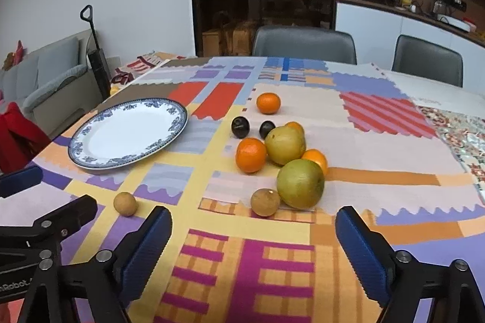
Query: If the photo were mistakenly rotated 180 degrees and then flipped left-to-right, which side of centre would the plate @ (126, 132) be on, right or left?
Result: left
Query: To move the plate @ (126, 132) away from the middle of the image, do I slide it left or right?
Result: left
